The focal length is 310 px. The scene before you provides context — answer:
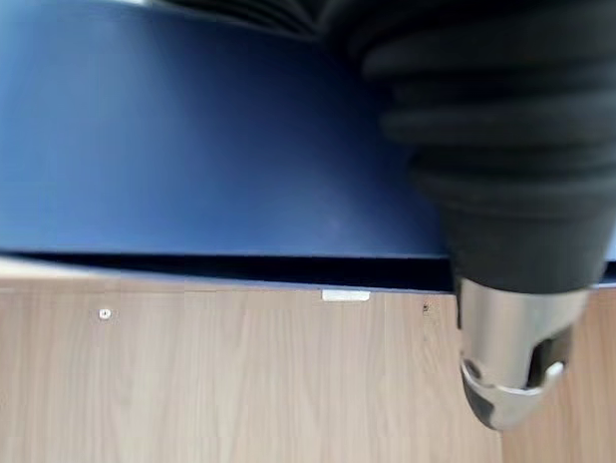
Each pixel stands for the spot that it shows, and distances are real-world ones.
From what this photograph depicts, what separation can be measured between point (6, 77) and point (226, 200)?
5.0 cm

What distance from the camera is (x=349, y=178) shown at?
80 millimetres

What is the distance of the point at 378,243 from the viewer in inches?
3.14

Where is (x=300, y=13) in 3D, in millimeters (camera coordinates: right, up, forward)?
(-1, 43, 64)

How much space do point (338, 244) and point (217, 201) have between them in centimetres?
3.0

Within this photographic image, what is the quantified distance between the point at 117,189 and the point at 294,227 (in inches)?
1.52

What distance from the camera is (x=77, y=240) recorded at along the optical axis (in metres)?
0.07

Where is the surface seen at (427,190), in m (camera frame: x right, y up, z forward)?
(0.028, 0.010, 0.072)

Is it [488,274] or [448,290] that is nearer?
[488,274]

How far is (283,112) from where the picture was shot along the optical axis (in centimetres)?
7.7

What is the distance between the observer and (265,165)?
7.7 centimetres

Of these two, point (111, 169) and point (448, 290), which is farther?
point (448, 290)

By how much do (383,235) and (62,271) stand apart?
78 millimetres

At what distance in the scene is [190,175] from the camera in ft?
0.24

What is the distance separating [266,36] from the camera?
77 mm

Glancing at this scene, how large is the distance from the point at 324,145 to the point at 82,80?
53 millimetres

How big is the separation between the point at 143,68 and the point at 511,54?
7.2cm

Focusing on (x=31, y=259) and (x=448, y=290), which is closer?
(x=31, y=259)

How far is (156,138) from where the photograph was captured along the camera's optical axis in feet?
0.24

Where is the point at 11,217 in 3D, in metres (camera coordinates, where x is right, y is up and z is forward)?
(-0.062, 0.003, 0.067)

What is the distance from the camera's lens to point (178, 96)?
75 mm
